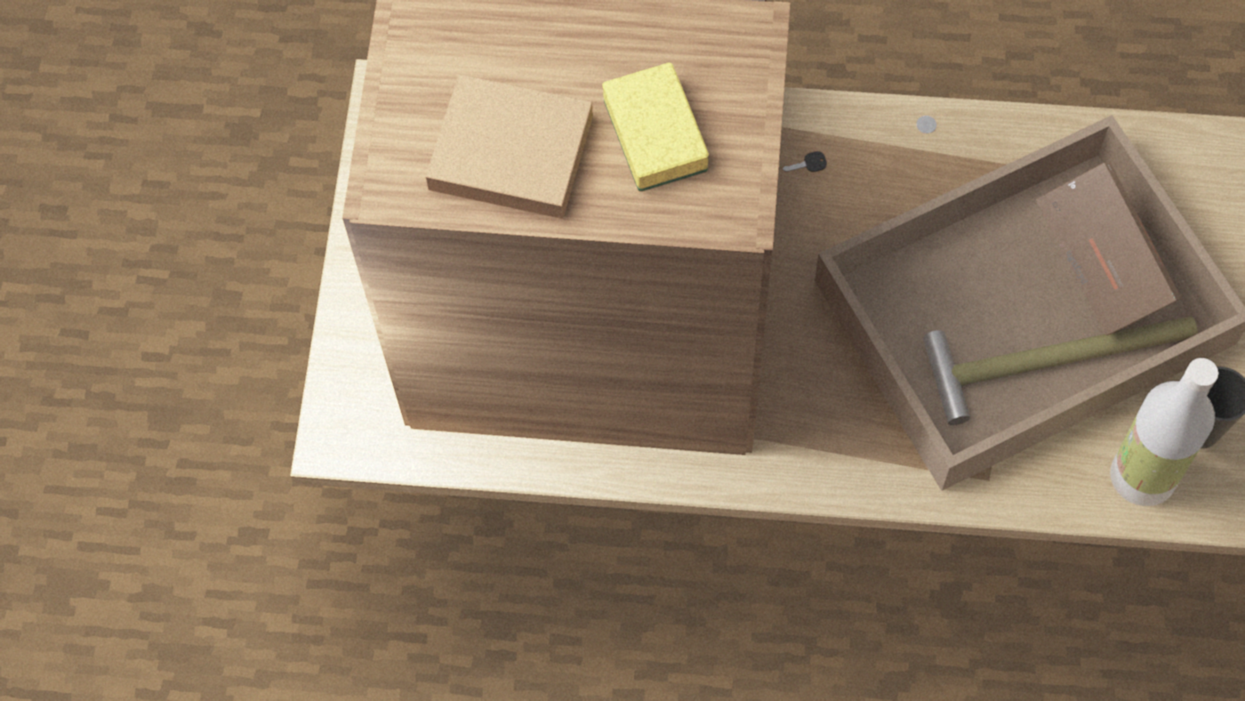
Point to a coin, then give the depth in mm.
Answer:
(926, 124), 2676 mm

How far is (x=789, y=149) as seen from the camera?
2667 millimetres

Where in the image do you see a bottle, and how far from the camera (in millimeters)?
[1165, 437], 2300 millimeters

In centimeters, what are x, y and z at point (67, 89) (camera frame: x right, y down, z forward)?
(-87.9, -41.3, 343.4)

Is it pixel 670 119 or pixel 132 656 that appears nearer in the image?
pixel 670 119

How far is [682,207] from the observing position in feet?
6.705

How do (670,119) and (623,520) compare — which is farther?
(623,520)

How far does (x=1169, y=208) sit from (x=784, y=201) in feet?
1.491

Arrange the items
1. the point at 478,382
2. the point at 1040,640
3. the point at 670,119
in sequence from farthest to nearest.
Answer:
the point at 1040,640 → the point at 478,382 → the point at 670,119

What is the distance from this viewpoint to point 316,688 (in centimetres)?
303.7

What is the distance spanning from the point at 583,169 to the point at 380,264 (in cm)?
22.7

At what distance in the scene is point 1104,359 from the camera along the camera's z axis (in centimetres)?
254.3

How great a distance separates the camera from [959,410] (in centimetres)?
249.3

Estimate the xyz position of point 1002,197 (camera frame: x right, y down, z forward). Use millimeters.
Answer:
(459, -184, 2623)

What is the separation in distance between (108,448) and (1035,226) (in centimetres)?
140.7

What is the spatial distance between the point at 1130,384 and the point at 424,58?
36.01 inches

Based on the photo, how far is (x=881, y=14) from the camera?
346.1cm

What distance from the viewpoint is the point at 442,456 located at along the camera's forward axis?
2.514 m

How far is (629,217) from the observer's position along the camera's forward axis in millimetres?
2041
